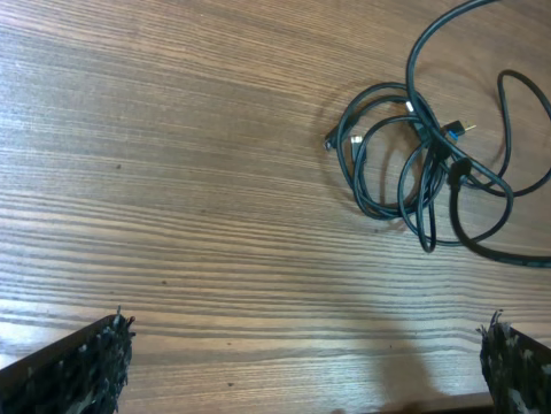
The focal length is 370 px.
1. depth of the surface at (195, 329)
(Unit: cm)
36 cm
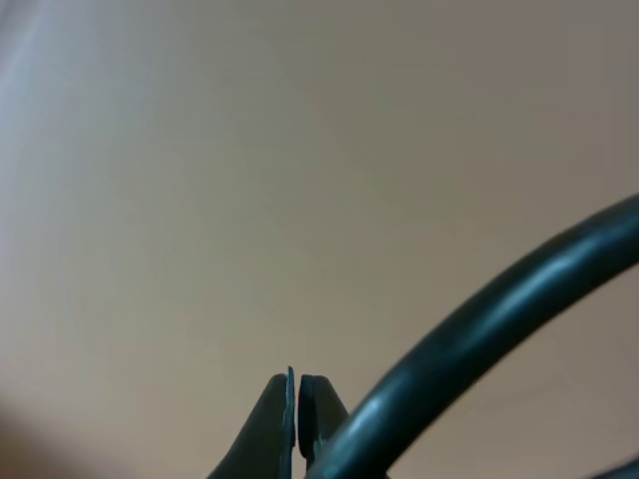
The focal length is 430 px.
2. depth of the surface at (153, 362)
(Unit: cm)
61 cm
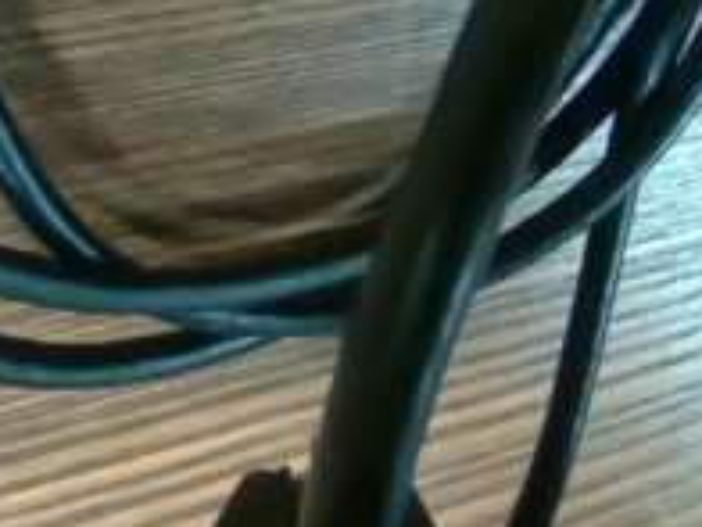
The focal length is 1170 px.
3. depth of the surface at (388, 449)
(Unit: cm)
7 cm
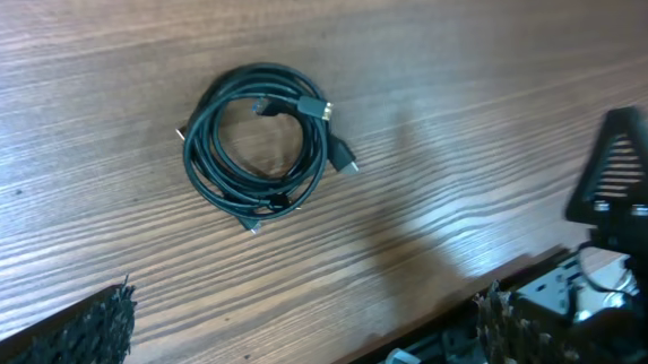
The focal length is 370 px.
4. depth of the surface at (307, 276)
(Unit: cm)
36 cm
